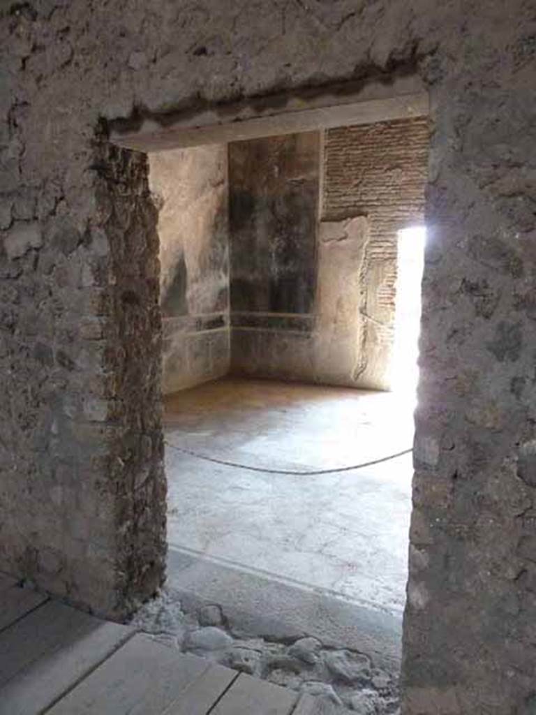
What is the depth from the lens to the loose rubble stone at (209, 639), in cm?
190.5
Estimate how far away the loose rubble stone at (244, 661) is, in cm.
180.6
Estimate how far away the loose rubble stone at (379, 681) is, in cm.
172.3
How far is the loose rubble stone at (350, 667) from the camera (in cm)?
178.5
